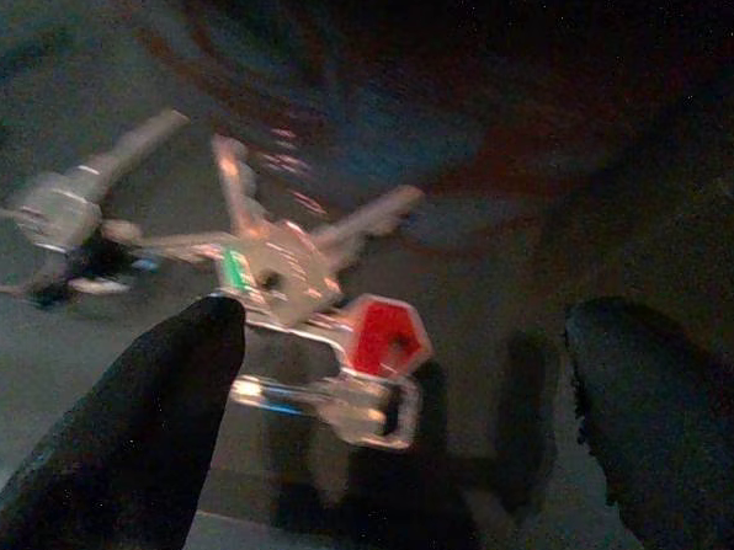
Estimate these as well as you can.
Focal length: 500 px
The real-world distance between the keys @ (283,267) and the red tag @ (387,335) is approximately 3.1 cm.
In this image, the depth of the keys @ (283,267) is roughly 12.8 cm.
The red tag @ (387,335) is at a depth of 12.3 cm.
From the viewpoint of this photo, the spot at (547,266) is 12.8 cm away.
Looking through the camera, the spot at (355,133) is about 13.8 cm away.
